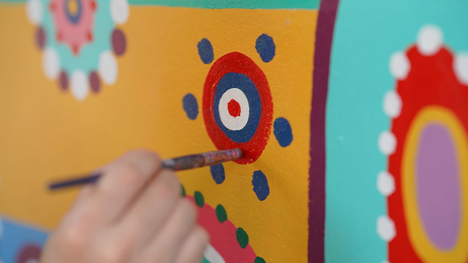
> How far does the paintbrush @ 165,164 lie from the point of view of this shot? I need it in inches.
20 in.
